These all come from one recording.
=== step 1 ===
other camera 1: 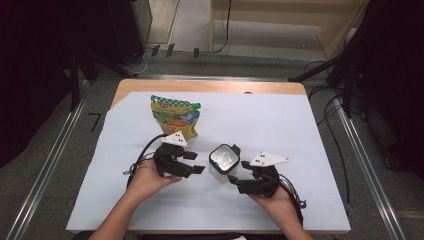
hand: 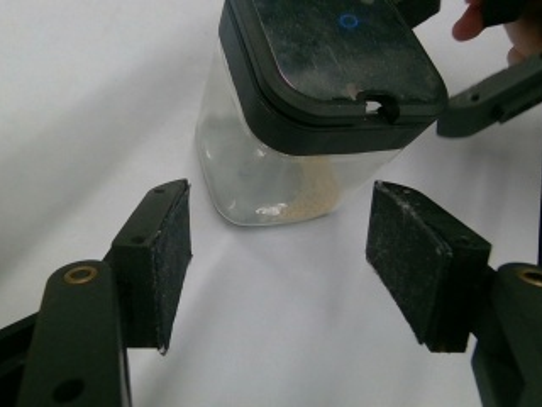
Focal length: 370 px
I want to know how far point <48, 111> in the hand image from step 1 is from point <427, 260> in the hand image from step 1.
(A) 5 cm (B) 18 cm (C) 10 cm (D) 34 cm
B
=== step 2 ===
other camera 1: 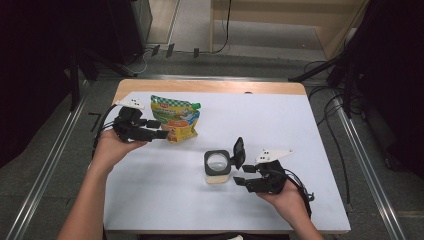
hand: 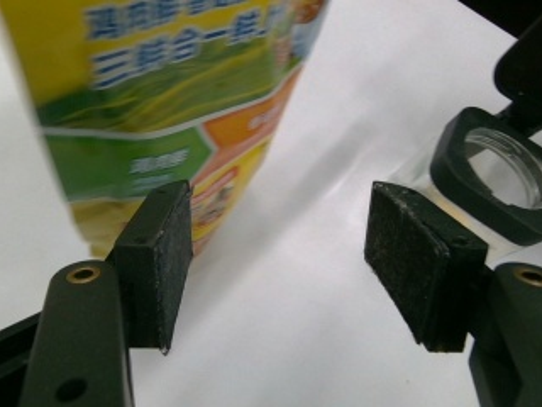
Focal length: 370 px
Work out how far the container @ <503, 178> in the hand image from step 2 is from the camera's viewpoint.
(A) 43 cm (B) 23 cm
B
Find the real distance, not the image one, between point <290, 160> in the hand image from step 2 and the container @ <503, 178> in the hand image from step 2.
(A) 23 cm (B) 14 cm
B
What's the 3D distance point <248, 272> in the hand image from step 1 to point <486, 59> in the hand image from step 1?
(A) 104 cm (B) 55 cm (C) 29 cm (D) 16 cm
C
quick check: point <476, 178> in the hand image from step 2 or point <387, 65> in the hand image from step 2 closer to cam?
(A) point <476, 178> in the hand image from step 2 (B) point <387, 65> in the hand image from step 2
A
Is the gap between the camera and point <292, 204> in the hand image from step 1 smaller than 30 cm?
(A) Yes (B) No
A
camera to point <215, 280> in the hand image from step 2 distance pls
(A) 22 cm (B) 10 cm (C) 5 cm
A
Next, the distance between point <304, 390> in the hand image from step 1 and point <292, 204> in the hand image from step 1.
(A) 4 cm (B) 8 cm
B
